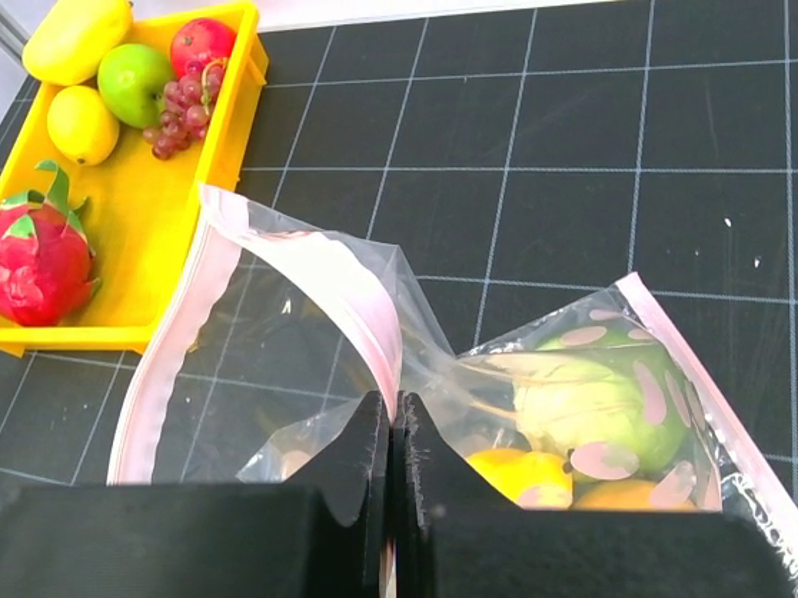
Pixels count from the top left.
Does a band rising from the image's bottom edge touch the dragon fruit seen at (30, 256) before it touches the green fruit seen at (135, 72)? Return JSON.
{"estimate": "yes"}

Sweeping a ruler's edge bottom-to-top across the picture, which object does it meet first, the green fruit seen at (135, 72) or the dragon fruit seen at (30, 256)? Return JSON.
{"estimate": "the dragon fruit"}

